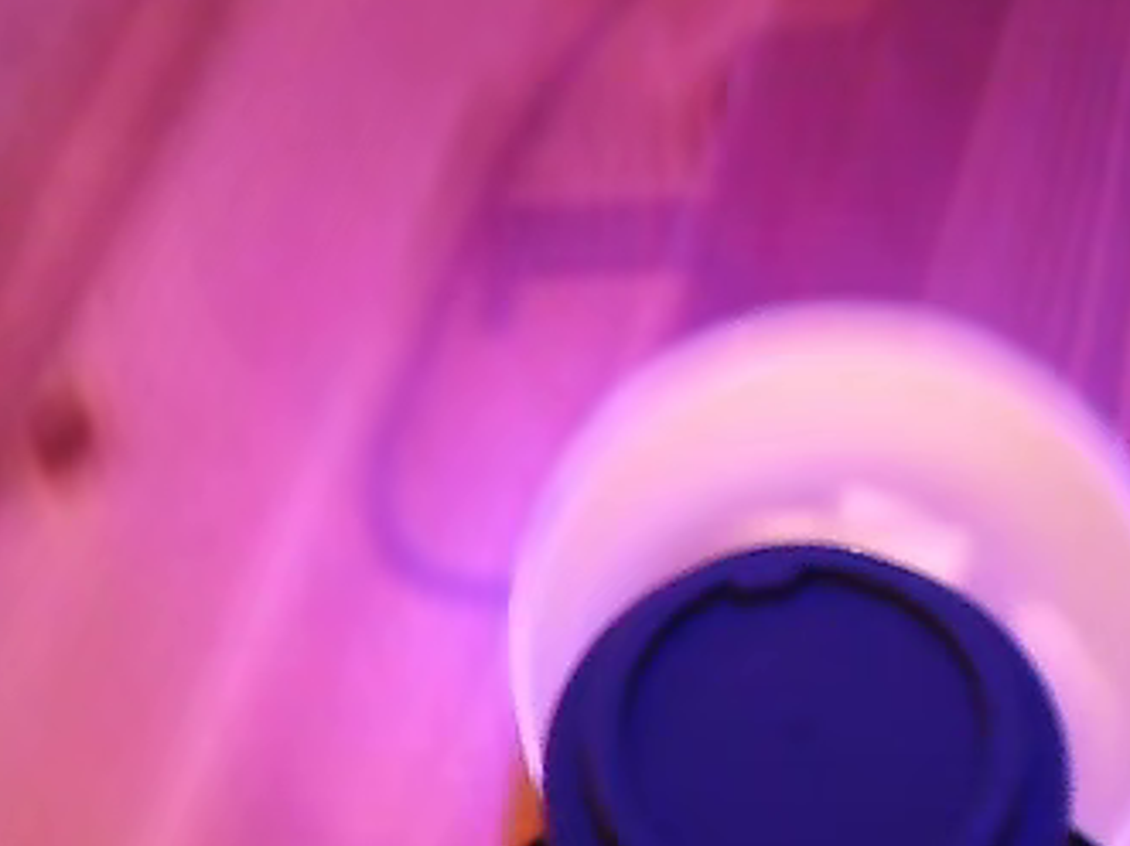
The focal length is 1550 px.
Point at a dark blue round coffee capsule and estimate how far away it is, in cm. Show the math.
Position in the image: (807, 762)
Edges: (547, 784), (1066, 784)
Span in pixels = 1066 − 547 = 519 px
Actual span ≈ 3.0 cm
Depth = focal length × actual span / span in pixels = 1550 × 3.0 / 519 = 9.0 cm
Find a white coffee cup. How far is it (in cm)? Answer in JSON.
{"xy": [882, 448], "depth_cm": 23.4}
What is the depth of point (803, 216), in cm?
30.6
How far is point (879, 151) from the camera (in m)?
0.31
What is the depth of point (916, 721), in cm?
9.0
